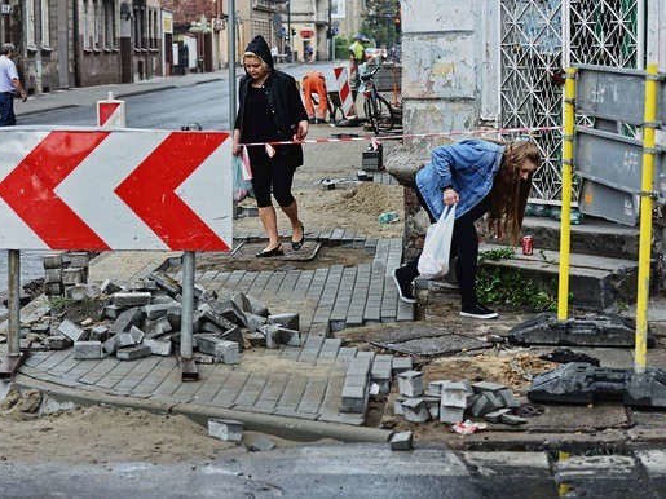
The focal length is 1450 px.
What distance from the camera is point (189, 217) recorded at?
790cm

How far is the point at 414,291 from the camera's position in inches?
397

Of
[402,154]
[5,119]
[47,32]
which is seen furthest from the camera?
[47,32]

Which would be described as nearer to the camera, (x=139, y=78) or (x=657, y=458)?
(x=657, y=458)

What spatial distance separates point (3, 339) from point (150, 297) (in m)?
0.92

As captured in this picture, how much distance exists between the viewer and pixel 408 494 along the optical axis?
584 cm

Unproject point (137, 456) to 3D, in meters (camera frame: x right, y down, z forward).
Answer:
(-0.87, 0.93, 6.46)

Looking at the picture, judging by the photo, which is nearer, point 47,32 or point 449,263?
point 449,263

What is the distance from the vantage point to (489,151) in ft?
30.4

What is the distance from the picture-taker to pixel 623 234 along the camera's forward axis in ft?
32.4

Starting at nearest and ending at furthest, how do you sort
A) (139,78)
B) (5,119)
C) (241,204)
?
(241,204), (5,119), (139,78)

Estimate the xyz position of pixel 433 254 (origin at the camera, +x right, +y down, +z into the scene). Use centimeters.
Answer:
(65, 3, 934)

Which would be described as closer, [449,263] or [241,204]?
[449,263]

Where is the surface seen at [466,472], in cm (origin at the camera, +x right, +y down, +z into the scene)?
(57, 95, 617)

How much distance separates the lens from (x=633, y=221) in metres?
7.51

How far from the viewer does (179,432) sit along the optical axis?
6834 millimetres

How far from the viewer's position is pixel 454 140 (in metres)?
10.6

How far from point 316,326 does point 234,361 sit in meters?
1.12

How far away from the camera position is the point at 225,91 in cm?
5270

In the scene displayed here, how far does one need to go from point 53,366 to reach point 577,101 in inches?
129

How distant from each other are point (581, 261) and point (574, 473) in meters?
3.85

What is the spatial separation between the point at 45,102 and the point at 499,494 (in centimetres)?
3965

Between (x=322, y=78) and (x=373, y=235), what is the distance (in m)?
19.2
